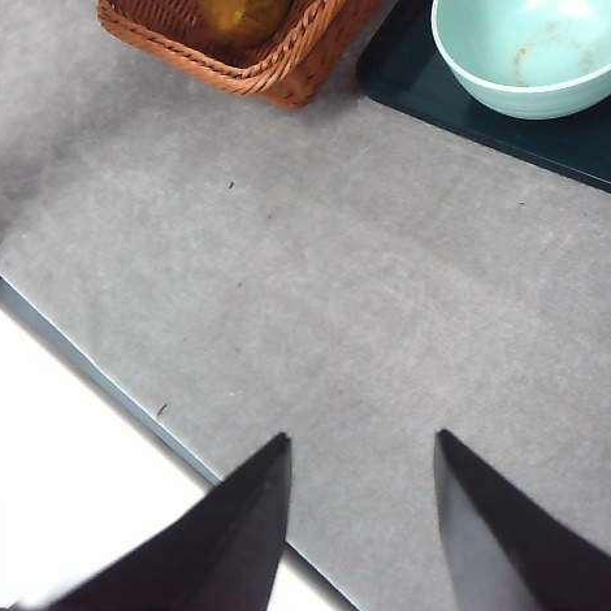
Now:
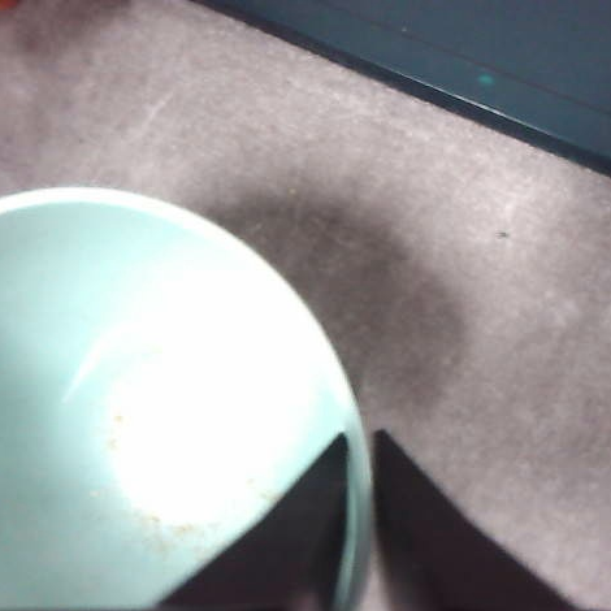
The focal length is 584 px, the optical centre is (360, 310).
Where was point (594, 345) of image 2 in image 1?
[559, 251]
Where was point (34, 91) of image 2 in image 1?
[308, 141]
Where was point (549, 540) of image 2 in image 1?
[530, 335]
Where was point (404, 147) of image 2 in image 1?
[479, 166]
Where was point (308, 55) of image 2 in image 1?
[438, 128]
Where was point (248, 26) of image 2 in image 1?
[412, 116]
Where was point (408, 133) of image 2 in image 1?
[481, 160]
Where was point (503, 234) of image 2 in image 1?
[521, 203]
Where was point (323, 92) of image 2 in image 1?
[443, 143]
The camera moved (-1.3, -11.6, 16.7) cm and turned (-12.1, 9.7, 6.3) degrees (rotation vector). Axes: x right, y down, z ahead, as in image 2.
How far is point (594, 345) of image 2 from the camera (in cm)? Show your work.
Same point in image 1: (559, 251)
Lens distortion: small
Corrected for the turn = (559, 251) rotated by (12.1, -9.7, -6.3) degrees = (446, 110)
Parallax in y = 110 - 345 = -235 px
Pixels from centre = 110 - 310 = -200 px
Depth = (focal length × move down - pixels from centre × move ahead) / parallax = (584 × (-11.6) - (-200) × 16.7) / (-235) = (-6774.4 - (-3340)) / (-235) = -3434.4 / (-235) = 14.6 cm
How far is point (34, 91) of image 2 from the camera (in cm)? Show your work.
Same point in image 1: (308, 141)
Lens distortion: small
Corrected for the turn = (308, 141) rotated by (12.1, -9.7, -6.3) degrees = (168, 1)
Parallax in x = 168 - 34 = 134 px
Pixels from centre = 168 - 360 = -192 px
Depth = (focal length × move right - pixels from centre × move ahead) / parallax = (584 × (-1.3) - (-192) × 16.7) / 134 = (-759.2 - (-3206.4)) / 134 = 2447.2 / 134 = 18.3 cm
